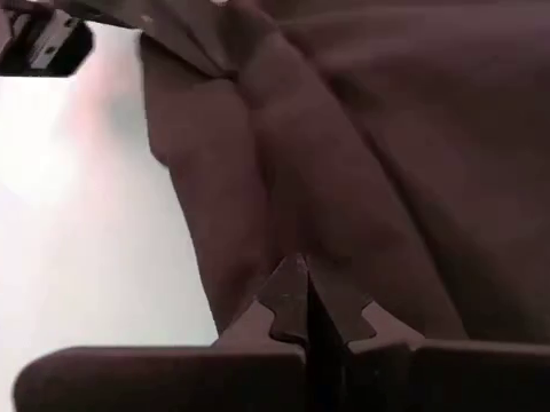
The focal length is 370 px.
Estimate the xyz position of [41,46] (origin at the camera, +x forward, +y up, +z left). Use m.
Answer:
(0.225, 0.099, 0.144)

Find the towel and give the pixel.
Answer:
(283, 172)

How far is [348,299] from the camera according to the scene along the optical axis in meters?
0.076

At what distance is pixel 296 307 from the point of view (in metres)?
0.073

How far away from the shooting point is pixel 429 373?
40 mm

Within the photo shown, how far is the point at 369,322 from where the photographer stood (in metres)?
0.067

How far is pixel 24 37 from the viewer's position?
21.9cm

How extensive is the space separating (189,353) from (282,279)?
0.051 metres

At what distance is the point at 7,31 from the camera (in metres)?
0.212

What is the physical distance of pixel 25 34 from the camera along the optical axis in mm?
219

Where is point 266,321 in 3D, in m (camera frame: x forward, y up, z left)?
(0.066, -0.020, 0.002)

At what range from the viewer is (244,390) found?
0.036 m

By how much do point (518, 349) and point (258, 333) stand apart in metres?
0.037
